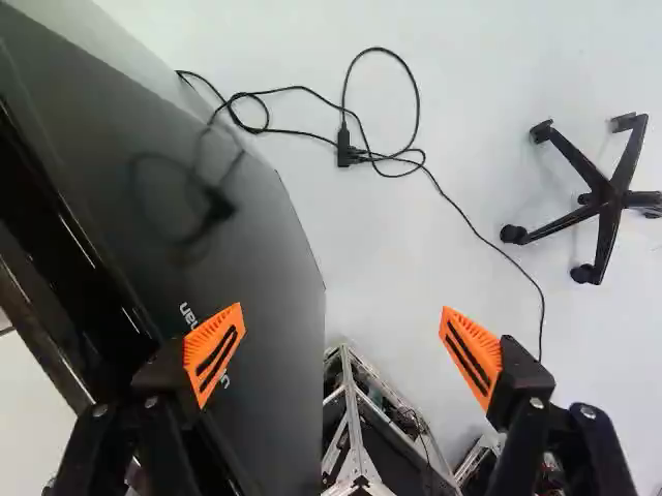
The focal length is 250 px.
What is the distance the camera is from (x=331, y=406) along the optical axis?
694 mm

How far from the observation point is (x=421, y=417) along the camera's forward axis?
104.1 cm

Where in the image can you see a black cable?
[348,146]

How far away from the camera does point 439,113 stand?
33.86 inches

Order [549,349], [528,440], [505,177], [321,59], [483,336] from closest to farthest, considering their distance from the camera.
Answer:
[528,440]
[483,336]
[321,59]
[505,177]
[549,349]

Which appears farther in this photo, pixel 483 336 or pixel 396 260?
pixel 396 260

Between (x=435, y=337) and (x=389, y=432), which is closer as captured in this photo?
(x=389, y=432)

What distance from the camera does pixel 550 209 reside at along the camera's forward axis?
962 millimetres

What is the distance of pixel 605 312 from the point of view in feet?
3.540

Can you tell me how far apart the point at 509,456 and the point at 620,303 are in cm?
156.5

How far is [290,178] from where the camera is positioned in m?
0.869

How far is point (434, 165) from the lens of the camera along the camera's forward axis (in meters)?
0.897

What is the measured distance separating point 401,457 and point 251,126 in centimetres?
111.3

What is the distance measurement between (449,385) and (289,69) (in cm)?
138.5

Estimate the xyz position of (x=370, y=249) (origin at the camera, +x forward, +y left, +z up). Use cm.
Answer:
(94.5, -11.7, 3.1)

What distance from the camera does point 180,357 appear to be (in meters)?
0.118

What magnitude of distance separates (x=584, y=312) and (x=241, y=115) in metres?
1.602

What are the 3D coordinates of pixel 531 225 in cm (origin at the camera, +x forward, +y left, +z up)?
(97.1, -75.6, 12.6)
